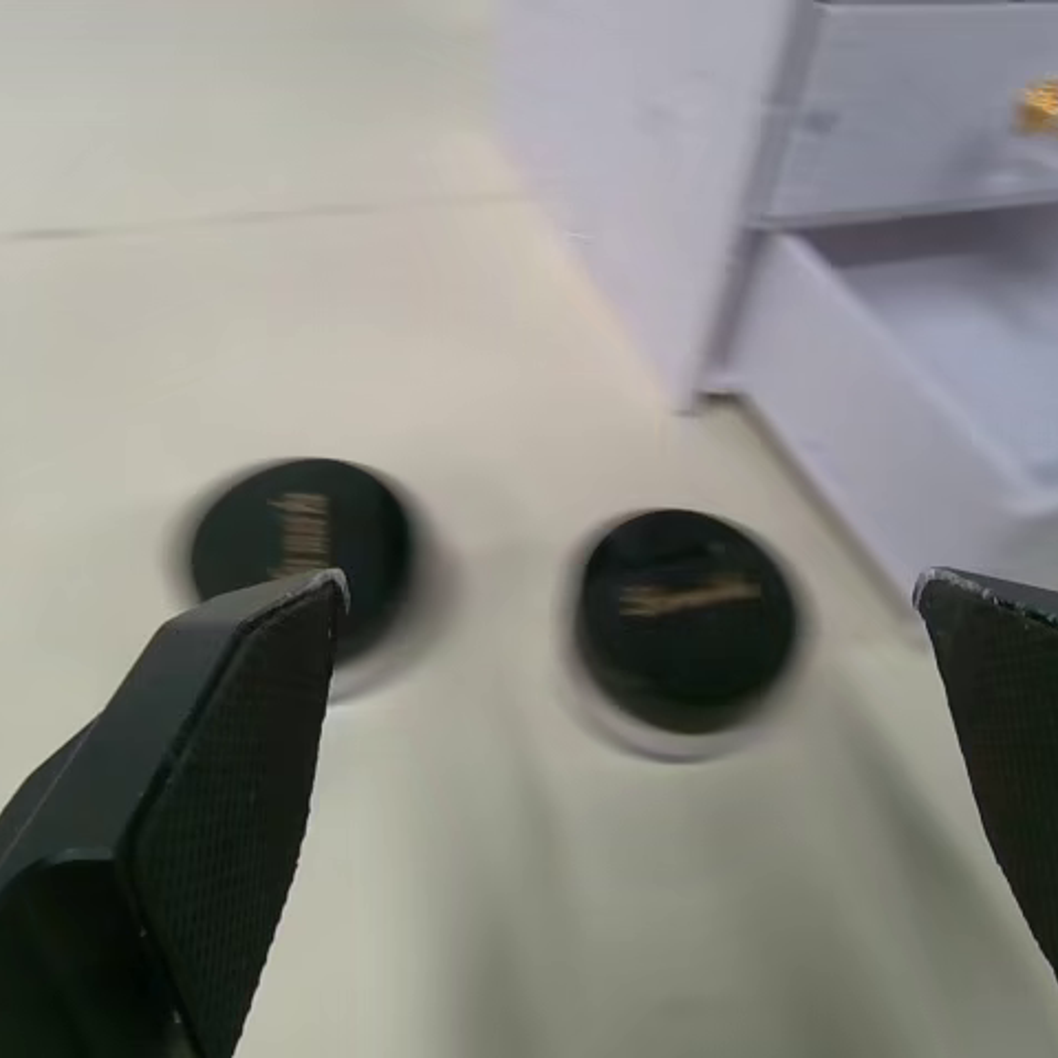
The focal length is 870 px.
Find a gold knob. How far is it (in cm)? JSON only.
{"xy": [1045, 111], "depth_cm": 22.1}
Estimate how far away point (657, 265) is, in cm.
25.8
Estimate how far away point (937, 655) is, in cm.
9.9
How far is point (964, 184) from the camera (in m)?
0.23
